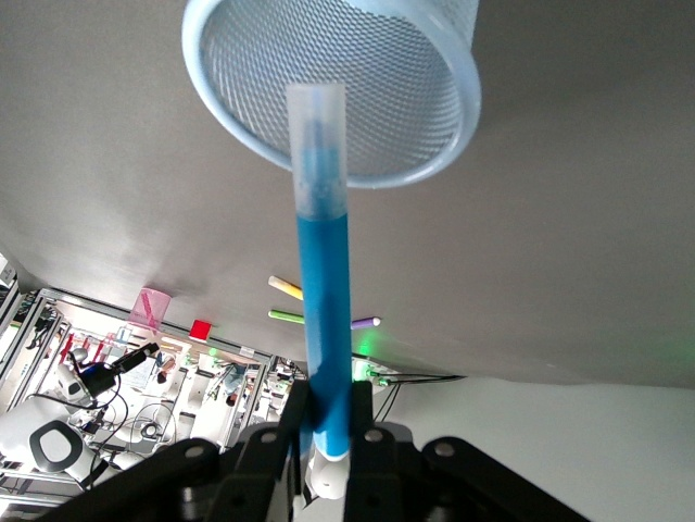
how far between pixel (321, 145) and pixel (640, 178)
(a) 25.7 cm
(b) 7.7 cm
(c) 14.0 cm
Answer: a
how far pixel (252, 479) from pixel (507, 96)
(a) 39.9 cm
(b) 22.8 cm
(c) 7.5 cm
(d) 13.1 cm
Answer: b
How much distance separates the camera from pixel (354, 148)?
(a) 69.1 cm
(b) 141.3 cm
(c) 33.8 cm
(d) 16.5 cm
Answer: d
